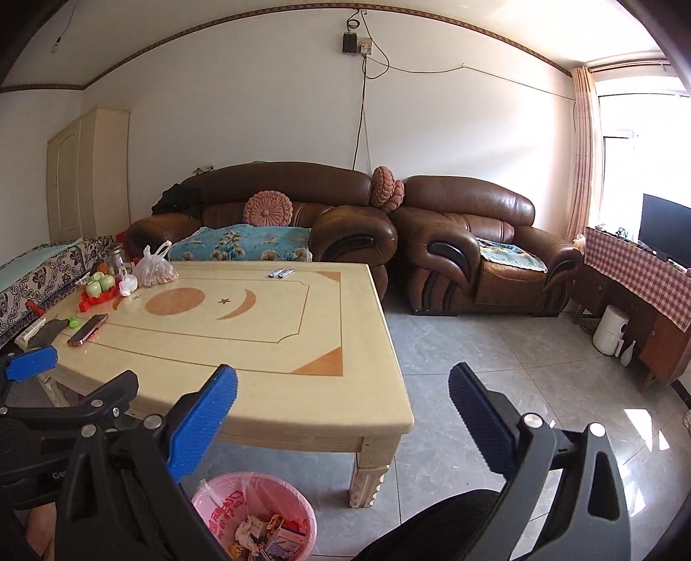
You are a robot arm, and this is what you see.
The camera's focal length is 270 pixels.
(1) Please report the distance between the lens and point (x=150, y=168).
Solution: 2031 mm
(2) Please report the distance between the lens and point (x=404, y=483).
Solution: 658 mm
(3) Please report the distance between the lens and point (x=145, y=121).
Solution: 1806 mm
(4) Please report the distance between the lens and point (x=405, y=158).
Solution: 2043 mm
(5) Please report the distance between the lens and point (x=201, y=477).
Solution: 606 mm
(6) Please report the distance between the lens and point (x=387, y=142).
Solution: 1994 mm
